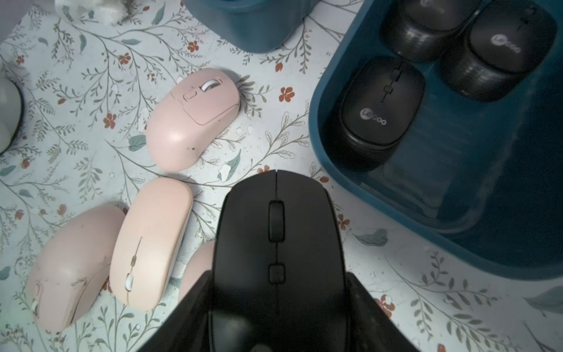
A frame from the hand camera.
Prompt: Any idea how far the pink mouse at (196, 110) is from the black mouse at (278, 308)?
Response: 16.4 centimetres

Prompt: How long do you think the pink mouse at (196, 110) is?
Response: 10.5 centimetres

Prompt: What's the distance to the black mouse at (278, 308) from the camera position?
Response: 7.3 centimetres

